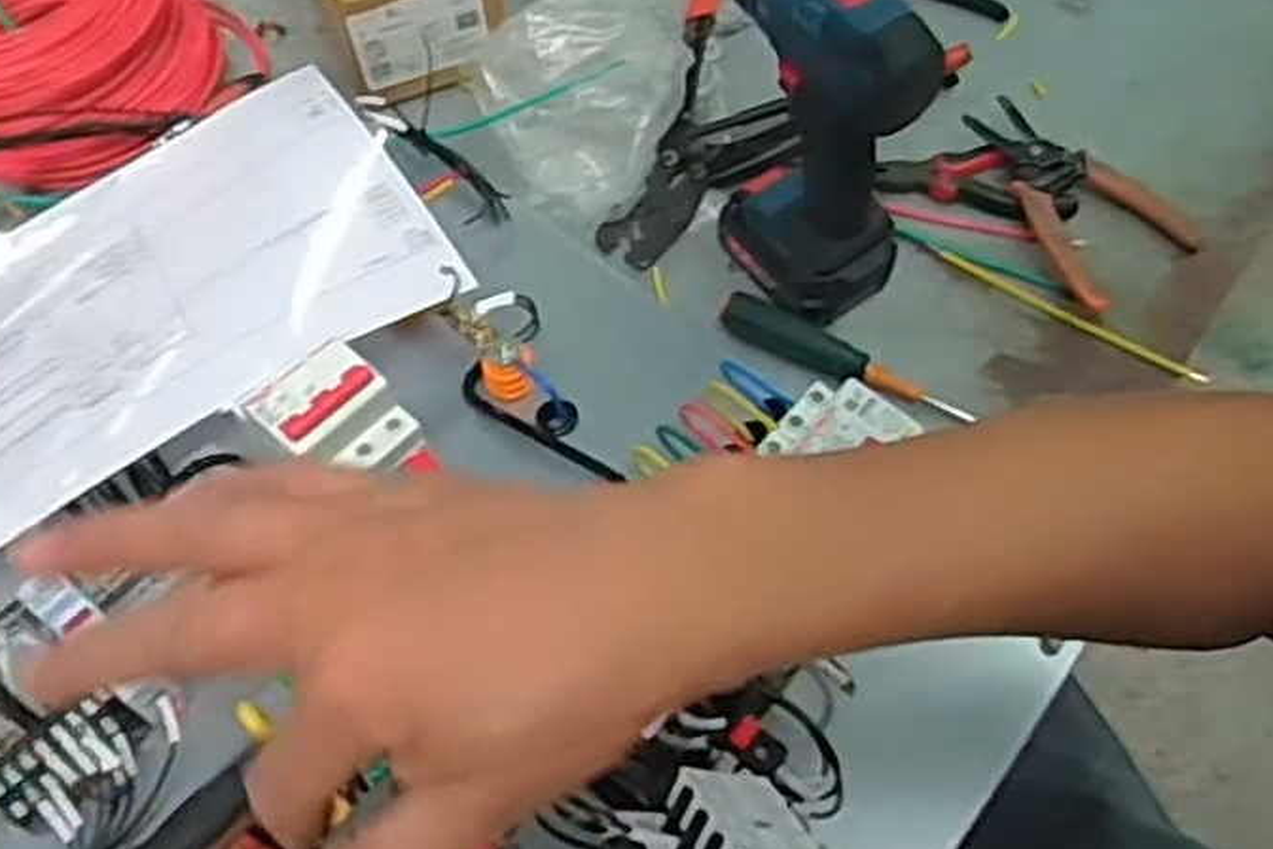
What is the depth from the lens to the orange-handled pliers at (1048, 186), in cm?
76.2
